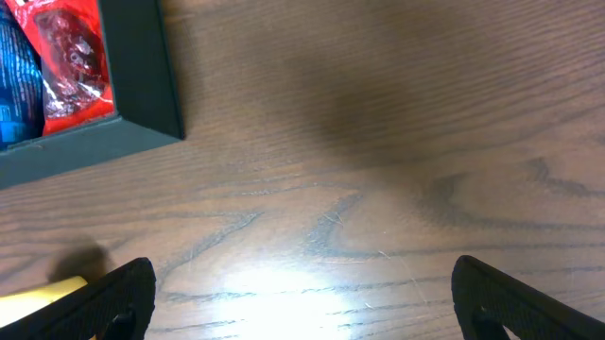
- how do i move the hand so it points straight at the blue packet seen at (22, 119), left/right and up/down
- left: 22 centimeters and up: 1 centimeter
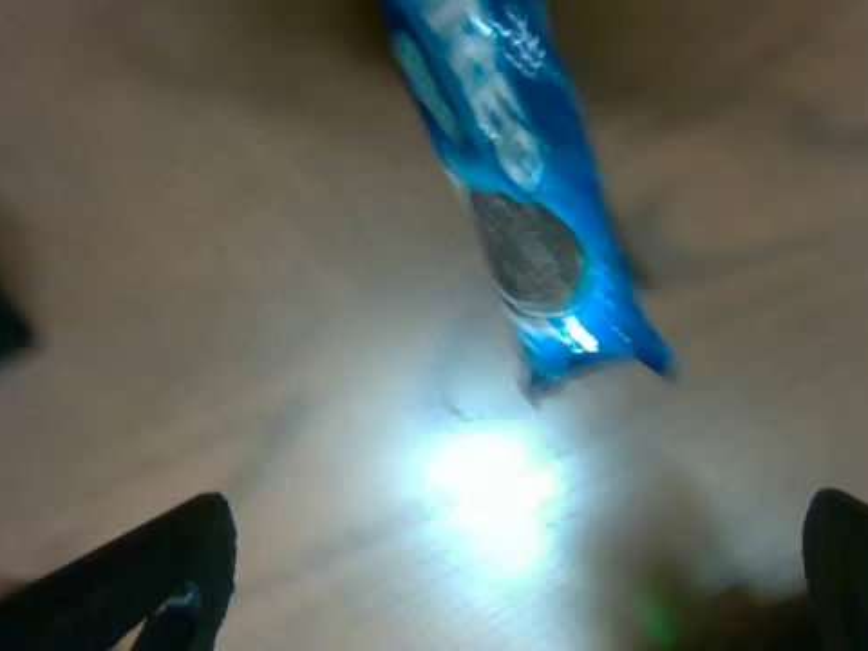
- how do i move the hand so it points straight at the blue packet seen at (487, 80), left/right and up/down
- left: 1 centimeter and up: 6 centimeters
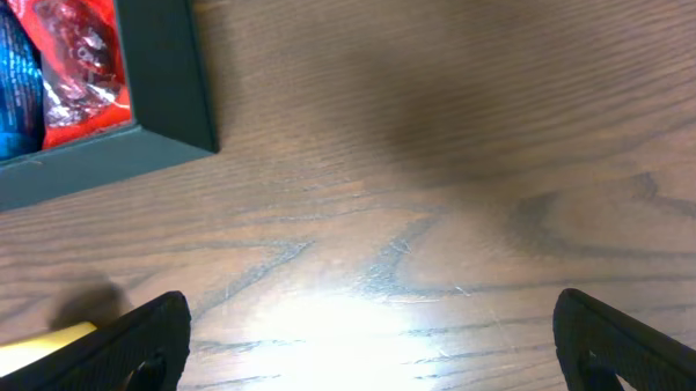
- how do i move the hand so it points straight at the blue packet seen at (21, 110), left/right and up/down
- left: 23 centimeters and up: 1 centimeter
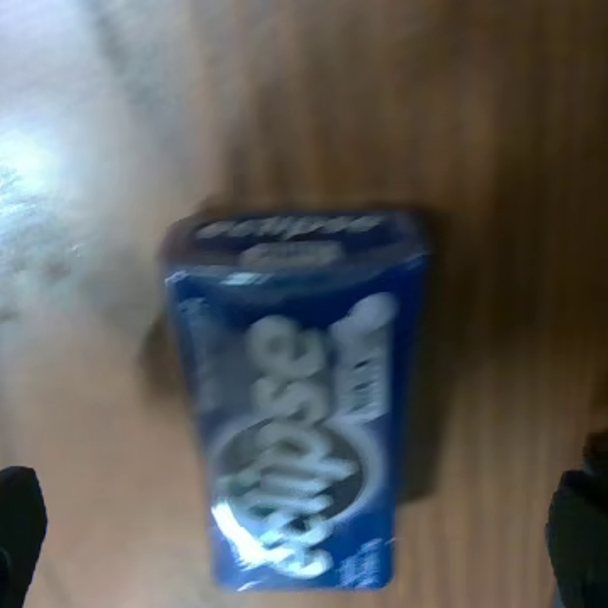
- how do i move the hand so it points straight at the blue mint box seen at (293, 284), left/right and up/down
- right: 0 centimeters and up: 4 centimeters
